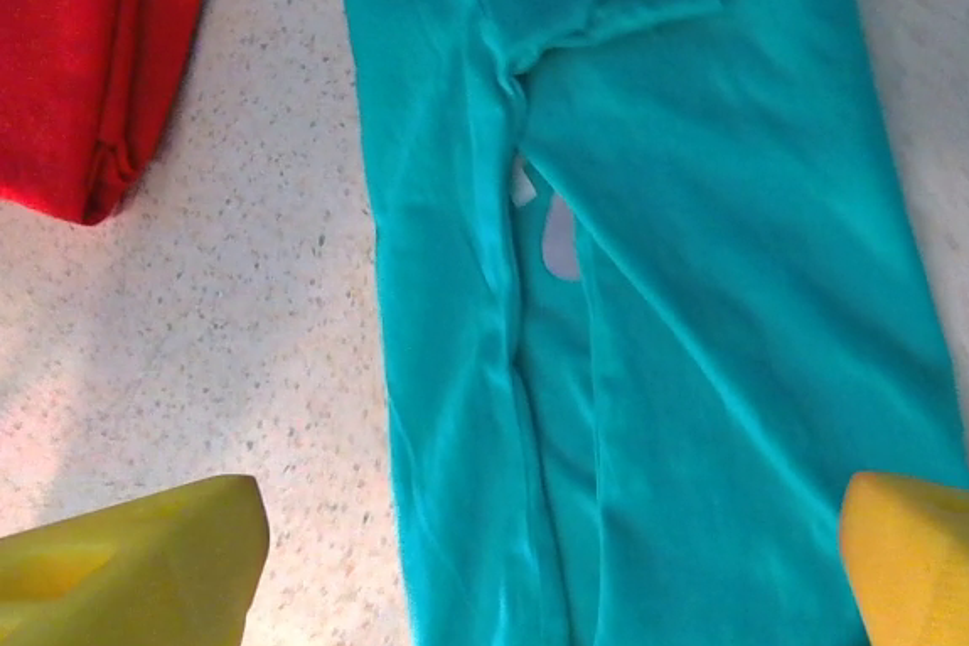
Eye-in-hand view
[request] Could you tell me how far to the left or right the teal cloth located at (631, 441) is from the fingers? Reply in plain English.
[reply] The horizontal offset in the image from the tool tip to the teal cloth located at (631, 441) is 2.9 cm to the right.
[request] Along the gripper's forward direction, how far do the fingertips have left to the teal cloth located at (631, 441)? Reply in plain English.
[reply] Looking down the gripper's axis, the fingertips are behind the teal cloth located at (631, 441) by 11.2 cm.
